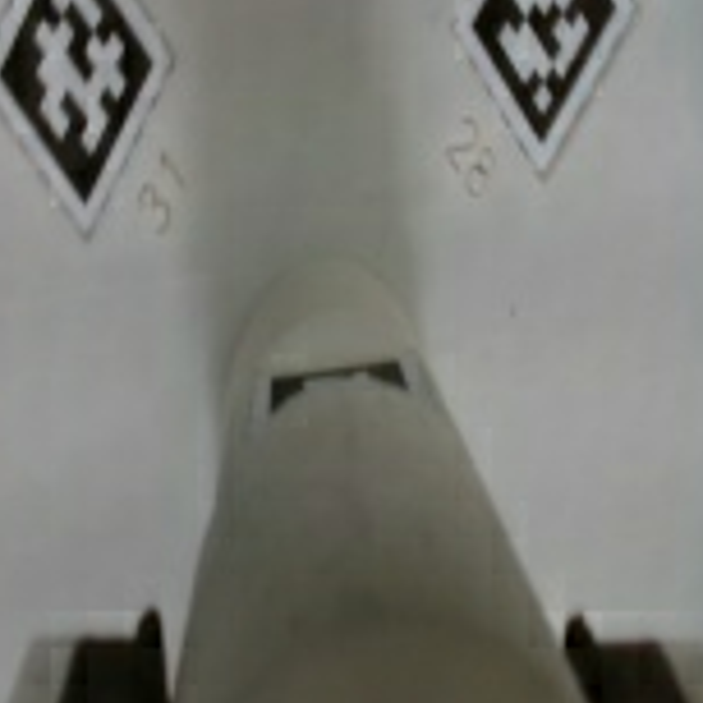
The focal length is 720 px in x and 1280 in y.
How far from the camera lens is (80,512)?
14.1 centimetres

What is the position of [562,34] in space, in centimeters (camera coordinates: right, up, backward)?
(4.0, 3.4, -14.0)

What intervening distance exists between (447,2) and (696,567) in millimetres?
85

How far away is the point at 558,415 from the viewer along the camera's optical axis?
0.494 ft

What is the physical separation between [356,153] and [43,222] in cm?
5.9

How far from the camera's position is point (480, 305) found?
0.145 m

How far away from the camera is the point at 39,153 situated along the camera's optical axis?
0.429 feet

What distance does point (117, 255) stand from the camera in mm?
135

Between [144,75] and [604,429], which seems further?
[604,429]

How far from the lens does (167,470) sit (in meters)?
0.142

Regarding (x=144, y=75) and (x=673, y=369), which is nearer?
(x=144, y=75)

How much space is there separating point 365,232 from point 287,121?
0.063ft

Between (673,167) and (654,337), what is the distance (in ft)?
0.064

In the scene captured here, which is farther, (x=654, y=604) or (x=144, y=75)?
(x=654, y=604)

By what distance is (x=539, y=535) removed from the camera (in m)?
0.154

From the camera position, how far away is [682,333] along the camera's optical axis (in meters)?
0.151

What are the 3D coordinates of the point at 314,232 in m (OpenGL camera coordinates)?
(-0.007, 0.013, -0.139)

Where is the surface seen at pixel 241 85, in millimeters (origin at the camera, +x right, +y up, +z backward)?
(-21, 28, -134)

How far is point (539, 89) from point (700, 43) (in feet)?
0.103

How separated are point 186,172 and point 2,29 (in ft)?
0.115

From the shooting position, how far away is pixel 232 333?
0.140 meters
